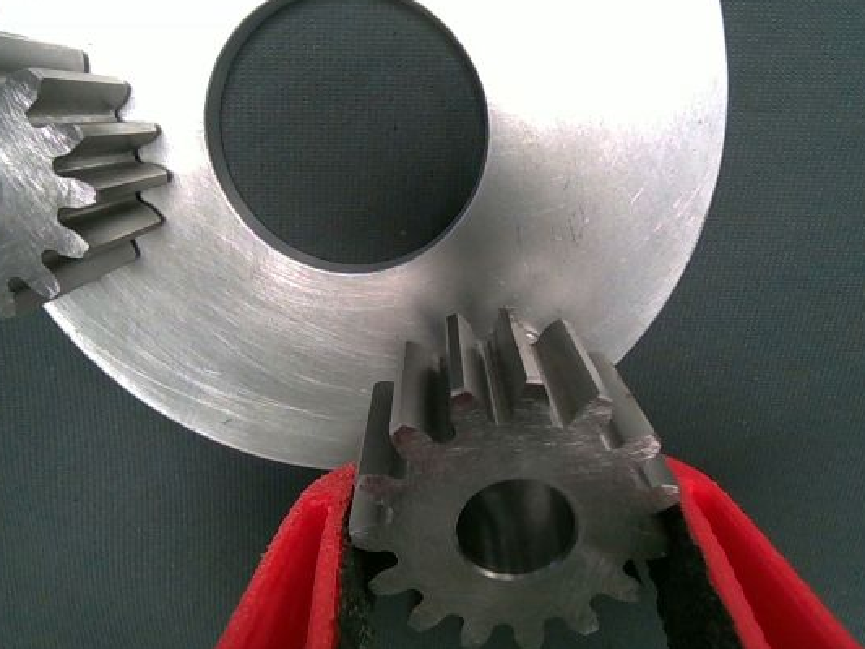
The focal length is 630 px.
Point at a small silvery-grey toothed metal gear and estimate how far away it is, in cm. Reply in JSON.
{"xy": [513, 544], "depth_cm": 8.3}
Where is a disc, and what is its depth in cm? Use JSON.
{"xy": [260, 343], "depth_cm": 12.2}
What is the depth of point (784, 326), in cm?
13.1
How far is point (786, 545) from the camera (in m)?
0.15
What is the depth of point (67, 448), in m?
0.14
